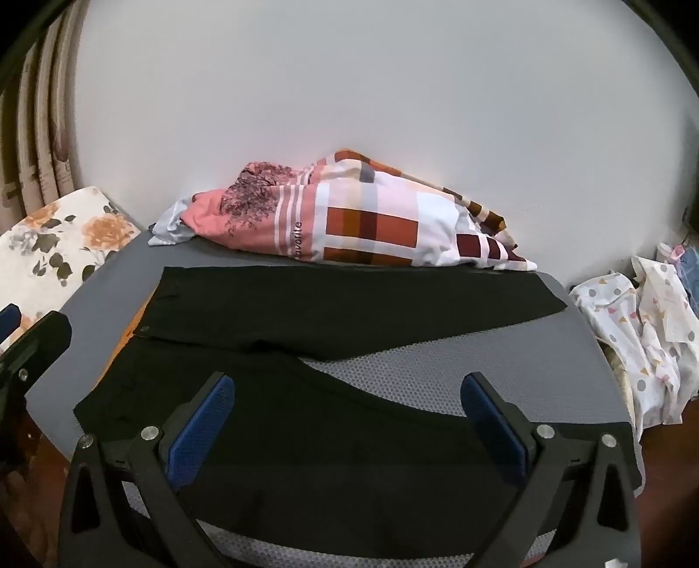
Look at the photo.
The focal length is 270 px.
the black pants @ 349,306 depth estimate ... 0.401 m.
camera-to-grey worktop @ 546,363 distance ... 0.336 m.
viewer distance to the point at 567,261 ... 0.623 m.
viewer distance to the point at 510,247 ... 0.526 m.
